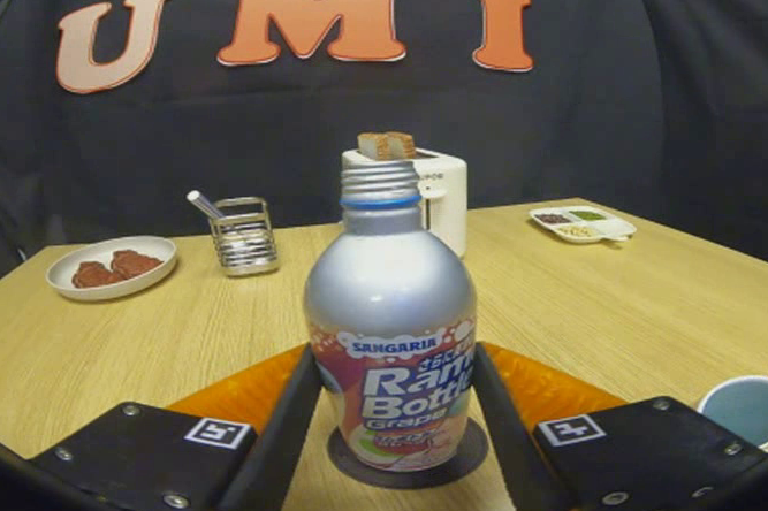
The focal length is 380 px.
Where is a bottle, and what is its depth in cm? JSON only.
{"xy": [388, 289], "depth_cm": 10.8}
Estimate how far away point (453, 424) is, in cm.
12.9
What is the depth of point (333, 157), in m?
0.664
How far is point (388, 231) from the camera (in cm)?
11.8
